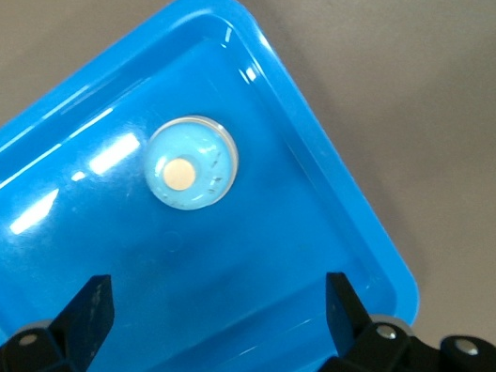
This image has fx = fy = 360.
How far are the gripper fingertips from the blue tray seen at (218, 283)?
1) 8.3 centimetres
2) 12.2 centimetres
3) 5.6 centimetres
2

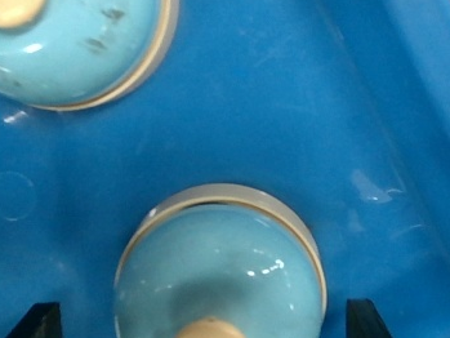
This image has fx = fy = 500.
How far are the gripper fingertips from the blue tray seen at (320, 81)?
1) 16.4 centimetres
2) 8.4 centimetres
2

